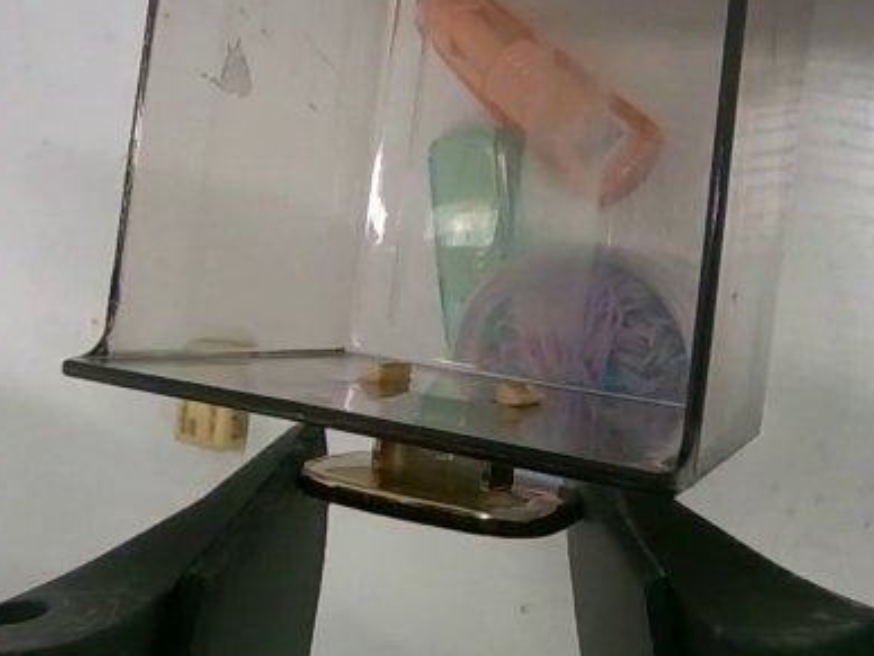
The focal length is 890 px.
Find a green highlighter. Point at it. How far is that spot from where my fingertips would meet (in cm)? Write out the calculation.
Where the fingertips would meet: at (448, 440), depth ≈ 14.9 cm
Green highlighter: at (471, 158), depth ≈ 25.5 cm
Ahead = object depth - fingertip depth = 25.5 - 14.9 = 10.6 cm
Right of the fingertips ≈ 0.3 cm
Down from the fingertips ≈ -6.7 cm
Straight-line distance = √(ahead² + right² + down²) = √(10.6² + 0.3² + (-6.7)²) = 12.5 cm
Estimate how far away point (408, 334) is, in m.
0.266
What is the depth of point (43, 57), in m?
0.346
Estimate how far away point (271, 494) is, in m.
0.111
